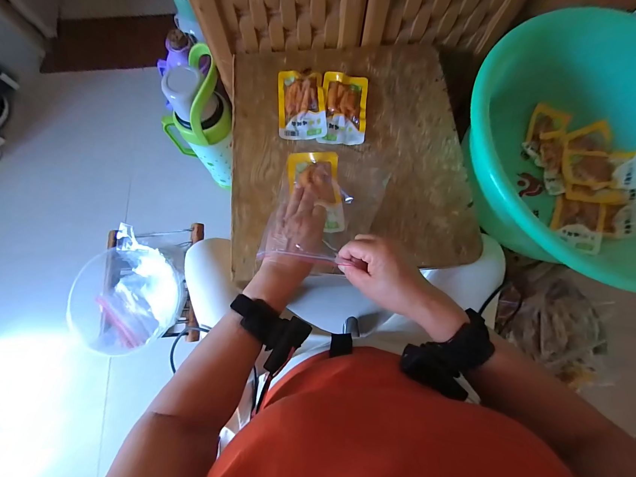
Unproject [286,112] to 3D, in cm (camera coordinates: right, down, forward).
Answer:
(-5.6, -22.6, 48.2)

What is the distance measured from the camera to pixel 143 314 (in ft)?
2.02

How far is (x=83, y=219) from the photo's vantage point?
1545 mm

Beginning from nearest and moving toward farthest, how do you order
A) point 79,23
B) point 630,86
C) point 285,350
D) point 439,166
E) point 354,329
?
point 285,350 → point 439,166 → point 630,86 → point 354,329 → point 79,23

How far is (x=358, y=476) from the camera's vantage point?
159mm

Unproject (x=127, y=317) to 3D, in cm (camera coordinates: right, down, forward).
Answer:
(-43.8, 18.1, 61.8)

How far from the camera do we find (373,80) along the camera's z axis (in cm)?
50.7

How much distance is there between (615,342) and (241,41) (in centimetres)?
136.9

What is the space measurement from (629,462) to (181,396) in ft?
1.25

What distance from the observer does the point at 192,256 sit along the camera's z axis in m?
0.47

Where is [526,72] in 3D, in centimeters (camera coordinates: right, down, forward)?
(41.9, -33.4, 54.1)

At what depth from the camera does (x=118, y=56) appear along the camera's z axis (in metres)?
1.44

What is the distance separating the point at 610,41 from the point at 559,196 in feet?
0.93

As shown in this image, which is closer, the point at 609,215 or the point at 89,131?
the point at 609,215

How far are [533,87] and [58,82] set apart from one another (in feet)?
5.94

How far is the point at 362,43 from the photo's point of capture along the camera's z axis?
20.68 inches

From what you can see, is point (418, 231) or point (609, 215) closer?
point (418, 231)

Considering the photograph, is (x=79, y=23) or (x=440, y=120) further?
(x=79, y=23)

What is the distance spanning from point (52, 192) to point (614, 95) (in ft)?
6.87

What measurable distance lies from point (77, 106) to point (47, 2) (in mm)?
456

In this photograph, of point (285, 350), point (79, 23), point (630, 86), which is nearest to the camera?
point (285, 350)

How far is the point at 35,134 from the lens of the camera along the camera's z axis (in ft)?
3.88

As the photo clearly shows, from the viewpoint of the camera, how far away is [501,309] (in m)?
0.76
